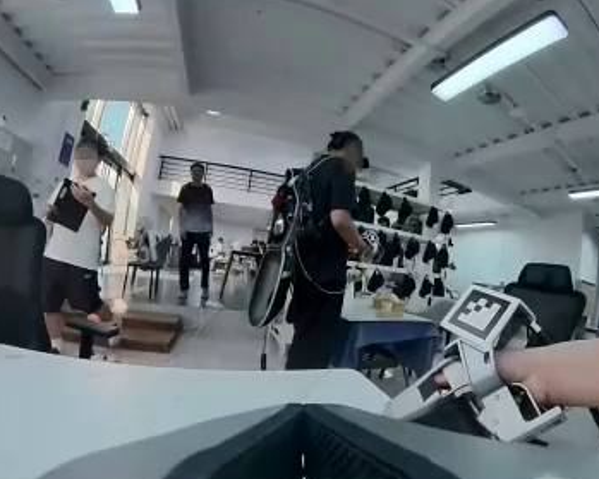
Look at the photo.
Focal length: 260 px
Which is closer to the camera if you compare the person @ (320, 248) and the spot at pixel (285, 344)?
person @ (320, 248)
